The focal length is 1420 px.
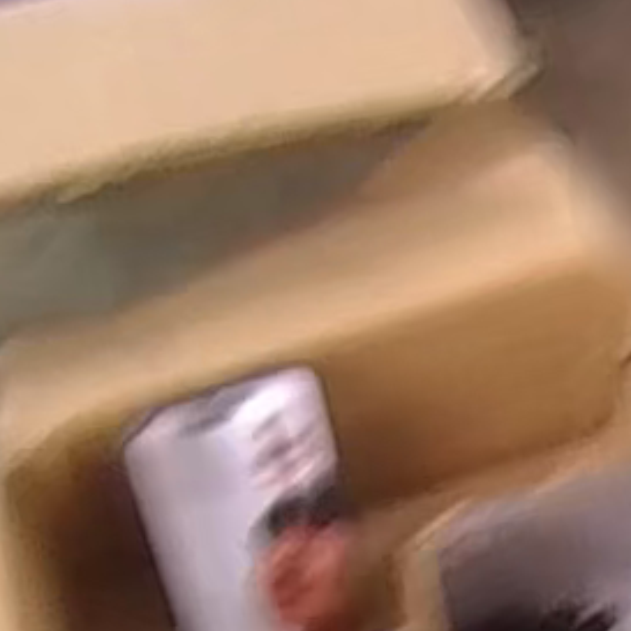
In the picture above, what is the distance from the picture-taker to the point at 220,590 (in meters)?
0.56

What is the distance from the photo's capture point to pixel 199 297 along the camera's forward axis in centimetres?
62.1

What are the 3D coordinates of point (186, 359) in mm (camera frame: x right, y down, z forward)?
(-49, 17, 546)

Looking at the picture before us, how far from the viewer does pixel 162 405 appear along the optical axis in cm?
53.8

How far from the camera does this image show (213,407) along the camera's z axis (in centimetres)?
53.4

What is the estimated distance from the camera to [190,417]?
534 mm

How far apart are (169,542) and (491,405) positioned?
0.14m

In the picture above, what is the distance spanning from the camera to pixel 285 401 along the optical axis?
0.54 m

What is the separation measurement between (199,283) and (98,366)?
0.09 meters

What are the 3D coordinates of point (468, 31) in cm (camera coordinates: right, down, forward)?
(6.5, -12.0, 61.1)

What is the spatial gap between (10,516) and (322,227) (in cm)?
21.1

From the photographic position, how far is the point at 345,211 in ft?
2.18

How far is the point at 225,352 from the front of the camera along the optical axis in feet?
1.80

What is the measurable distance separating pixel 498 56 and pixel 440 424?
15.8 cm

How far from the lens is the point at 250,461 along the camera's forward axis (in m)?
0.54

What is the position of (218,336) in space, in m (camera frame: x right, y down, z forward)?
(-0.038, 0.008, 0.560)
